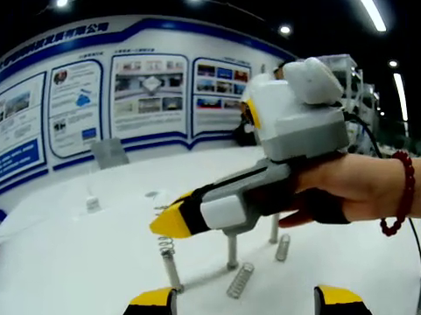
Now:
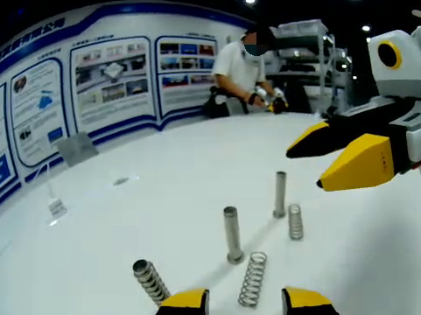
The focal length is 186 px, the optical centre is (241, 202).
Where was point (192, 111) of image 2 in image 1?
[223, 135]
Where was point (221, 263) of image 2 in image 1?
[221, 268]
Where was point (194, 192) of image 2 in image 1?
hidden
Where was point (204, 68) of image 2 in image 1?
[237, 94]
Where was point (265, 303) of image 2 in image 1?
[244, 298]
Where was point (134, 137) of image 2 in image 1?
[164, 151]
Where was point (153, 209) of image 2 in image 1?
hidden
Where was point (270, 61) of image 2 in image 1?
hidden
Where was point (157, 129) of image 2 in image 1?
[187, 147]
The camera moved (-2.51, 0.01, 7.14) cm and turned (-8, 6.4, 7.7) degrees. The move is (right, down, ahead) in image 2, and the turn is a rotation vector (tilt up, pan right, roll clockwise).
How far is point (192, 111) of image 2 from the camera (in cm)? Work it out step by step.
Match in image 1: (223, 135)
Lens distortion: too large to triangulate
Estimated depth ≈ 225.7 cm
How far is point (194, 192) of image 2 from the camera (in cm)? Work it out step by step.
Match in image 1: hidden, so can't triangulate
Estimated depth ≈ 30.3 cm
